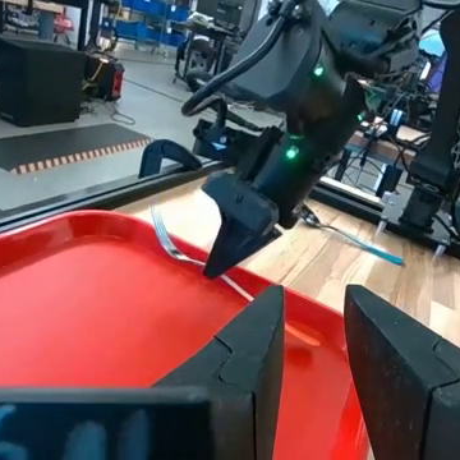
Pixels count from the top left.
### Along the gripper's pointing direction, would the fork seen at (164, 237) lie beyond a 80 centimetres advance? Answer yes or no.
no

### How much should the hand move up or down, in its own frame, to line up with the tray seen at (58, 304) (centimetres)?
11.8 down

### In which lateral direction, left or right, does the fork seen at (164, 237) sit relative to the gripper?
left

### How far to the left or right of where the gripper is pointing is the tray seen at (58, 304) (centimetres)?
19.8 to the left

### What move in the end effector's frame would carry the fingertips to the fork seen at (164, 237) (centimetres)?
14.1 to the left, then 10.4 down, then 33.2 forward

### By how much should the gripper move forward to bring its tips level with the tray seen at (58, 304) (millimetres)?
207

